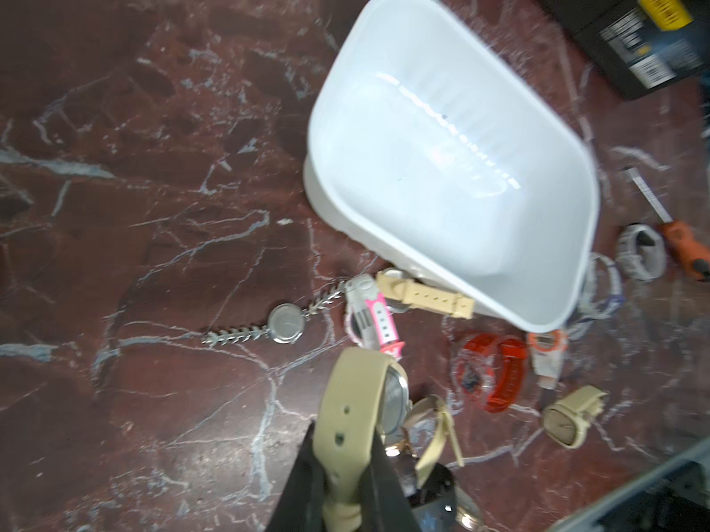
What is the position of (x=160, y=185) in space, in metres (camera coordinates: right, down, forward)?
(-0.130, -0.050, 0.192)

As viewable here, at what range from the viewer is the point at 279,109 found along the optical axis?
0.744 ft

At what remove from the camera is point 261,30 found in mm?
225

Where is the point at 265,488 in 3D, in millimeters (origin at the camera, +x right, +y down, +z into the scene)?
(-63, 147, 207)

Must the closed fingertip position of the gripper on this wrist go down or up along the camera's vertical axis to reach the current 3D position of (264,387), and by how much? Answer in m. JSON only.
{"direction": "down", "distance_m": 0.032}

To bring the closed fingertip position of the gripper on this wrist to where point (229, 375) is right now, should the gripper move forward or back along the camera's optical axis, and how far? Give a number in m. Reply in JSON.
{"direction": "forward", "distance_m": 0.107}

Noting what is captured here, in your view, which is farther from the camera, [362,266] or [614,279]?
[614,279]

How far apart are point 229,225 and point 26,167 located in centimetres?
11.5

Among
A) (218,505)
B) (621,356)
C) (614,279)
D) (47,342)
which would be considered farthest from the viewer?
(621,356)

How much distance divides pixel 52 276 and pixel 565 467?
18.73 inches

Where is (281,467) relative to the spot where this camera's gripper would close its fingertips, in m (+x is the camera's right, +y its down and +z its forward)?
(-0.048, 0.086, 0.117)

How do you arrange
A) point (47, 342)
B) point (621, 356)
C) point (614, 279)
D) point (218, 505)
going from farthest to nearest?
point (621, 356)
point (614, 279)
point (218, 505)
point (47, 342)

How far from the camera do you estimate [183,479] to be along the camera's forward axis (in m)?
0.187

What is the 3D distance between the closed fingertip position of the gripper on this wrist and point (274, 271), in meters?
0.143

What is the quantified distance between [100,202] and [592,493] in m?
0.529

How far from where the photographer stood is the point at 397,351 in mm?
216

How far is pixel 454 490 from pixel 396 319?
0.384 feet

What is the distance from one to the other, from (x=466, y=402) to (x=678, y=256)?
401mm

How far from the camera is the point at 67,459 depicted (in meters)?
0.165

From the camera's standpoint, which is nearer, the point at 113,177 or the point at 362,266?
the point at 113,177

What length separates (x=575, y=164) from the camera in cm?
27.1

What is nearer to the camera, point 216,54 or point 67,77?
point 67,77

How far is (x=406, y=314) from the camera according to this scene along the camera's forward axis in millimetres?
262

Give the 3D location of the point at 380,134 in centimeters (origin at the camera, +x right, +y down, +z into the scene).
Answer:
(2.2, -10.5, 25.6)

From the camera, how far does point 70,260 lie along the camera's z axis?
0.170 meters

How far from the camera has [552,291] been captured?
0.264 metres
